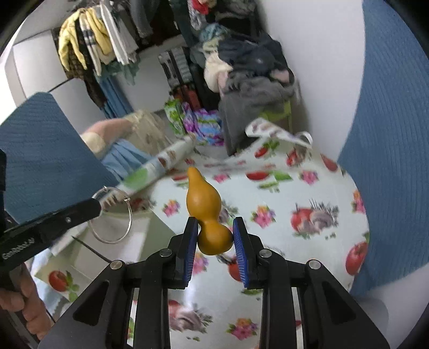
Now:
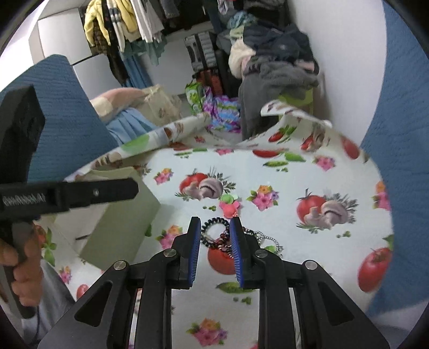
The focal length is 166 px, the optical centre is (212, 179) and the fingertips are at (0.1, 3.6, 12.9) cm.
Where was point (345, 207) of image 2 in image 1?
[329, 213]
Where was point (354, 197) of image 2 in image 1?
[335, 204]
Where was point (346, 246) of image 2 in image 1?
[333, 244]
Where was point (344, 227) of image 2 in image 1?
[330, 230]
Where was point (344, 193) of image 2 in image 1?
[327, 201]
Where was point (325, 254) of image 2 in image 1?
[318, 253]
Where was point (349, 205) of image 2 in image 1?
[332, 212]
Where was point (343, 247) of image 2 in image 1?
[331, 245]
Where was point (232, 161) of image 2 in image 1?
[231, 187]
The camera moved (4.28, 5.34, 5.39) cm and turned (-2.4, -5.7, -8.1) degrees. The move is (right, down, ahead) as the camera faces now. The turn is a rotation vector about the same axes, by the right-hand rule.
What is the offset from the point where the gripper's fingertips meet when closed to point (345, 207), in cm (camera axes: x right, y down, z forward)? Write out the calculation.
Same point in image 1: (329, 213)
Lens distortion: too large to triangulate
Estimated depth ~ 21.7 cm
Right of the camera ~ 23.3 cm
Down from the camera ~ 4.9 cm
Offset = (right, down, depth) - fingertips = (23.3, 4.9, 21.7) - (0.1, 3.6, 12.9) = (23.2, 1.3, 8.8) cm
Between the fingers? no
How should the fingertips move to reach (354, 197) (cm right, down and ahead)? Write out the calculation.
Same point in image 1: (335, 204)
Lens distortion: too large to triangulate
Estimated depth ~ 21.3 cm
Right of the camera ~ 25.4 cm
Down from the camera ~ 3.3 cm
Offset = (right, down, depth) - fingertips = (25.4, 3.3, 21.3) - (0.1, 3.6, 12.9) = (25.3, -0.3, 8.4) cm
Between the fingers? no
